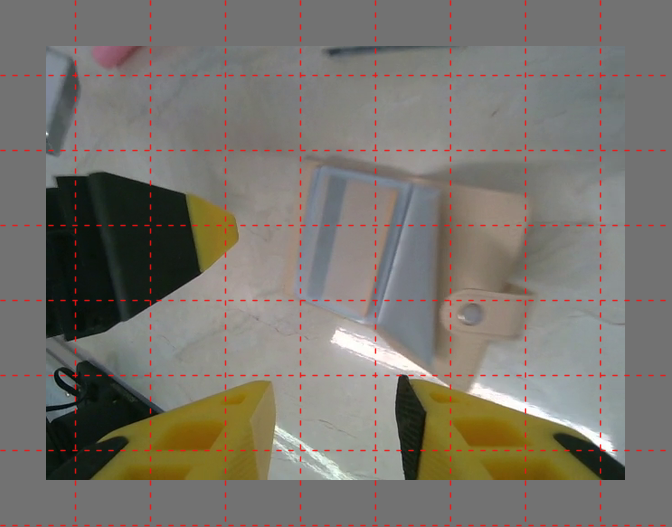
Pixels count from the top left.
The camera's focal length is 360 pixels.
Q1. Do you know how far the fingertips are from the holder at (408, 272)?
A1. 0.139 m

